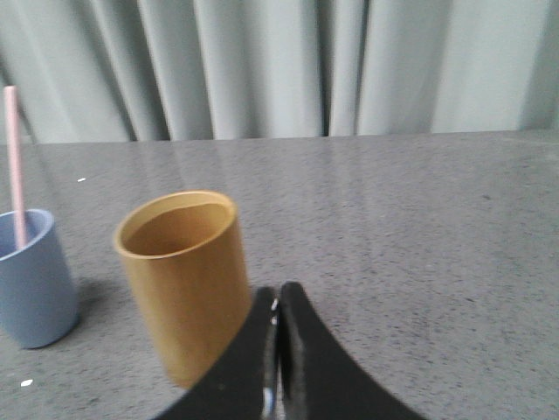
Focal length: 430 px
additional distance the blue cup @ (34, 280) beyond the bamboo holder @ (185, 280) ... 0.07 m
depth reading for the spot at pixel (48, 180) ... 0.68 m
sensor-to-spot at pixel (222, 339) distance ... 0.30 m
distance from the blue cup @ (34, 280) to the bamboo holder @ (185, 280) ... 0.15 m
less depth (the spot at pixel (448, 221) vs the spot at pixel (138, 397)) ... the spot at pixel (138, 397)
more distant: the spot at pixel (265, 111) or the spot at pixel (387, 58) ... the spot at pixel (265, 111)
